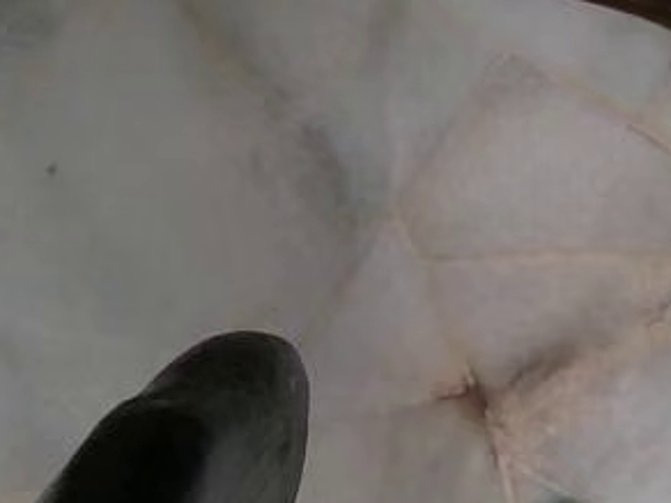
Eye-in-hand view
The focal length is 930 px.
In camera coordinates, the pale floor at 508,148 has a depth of sixty-seven centimetres.
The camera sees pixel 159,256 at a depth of seventy-three centimetres.
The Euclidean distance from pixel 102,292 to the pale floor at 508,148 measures thirty-three centimetres.
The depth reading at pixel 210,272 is seventy-two centimetres.
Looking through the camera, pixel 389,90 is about seventy centimetres away.
